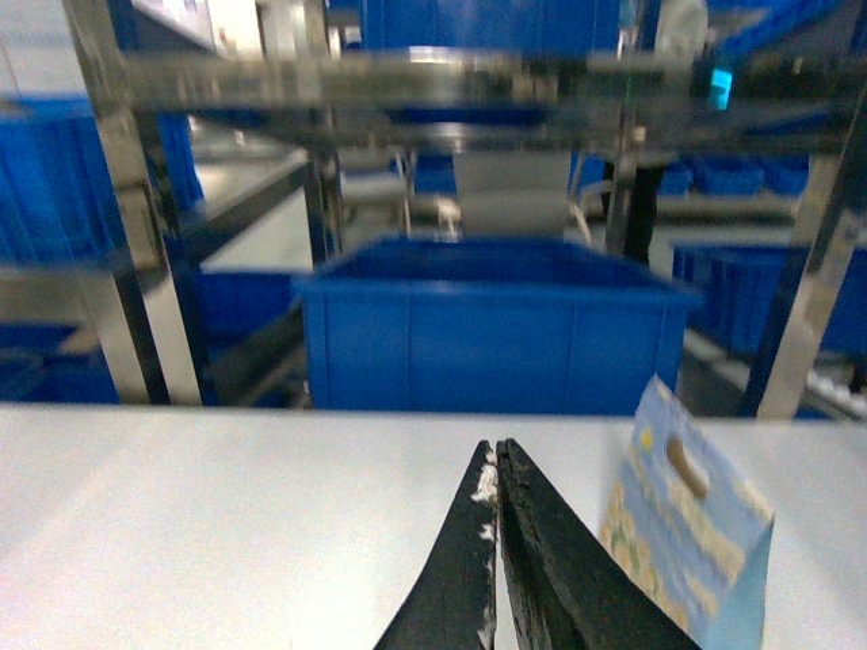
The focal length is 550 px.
How far forward must the end effector still travel before its fingertips come level with the flower gift bag at (684, 530), in centimetres? Just the number.
14.1
Relative to where the hand is now, is the flower gift bag at (684, 530) left or right?
right
The flower gift bag at (684, 530): how far above or below the gripper axis, as the wrist camera sees it, in centimetres? Just the number. Count down as positive.
19.3
